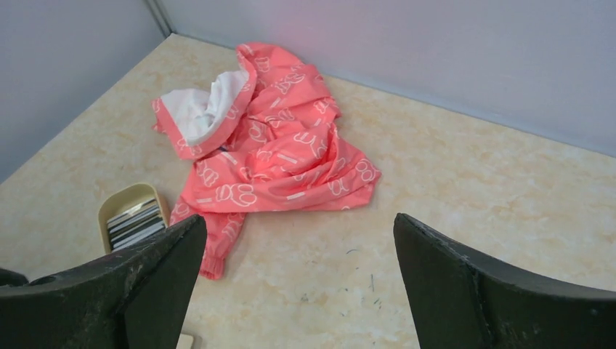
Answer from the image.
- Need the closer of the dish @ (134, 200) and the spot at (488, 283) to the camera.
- The spot at (488, 283)
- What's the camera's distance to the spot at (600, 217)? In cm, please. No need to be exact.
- Around 47 cm
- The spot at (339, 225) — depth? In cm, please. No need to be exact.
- Around 51 cm
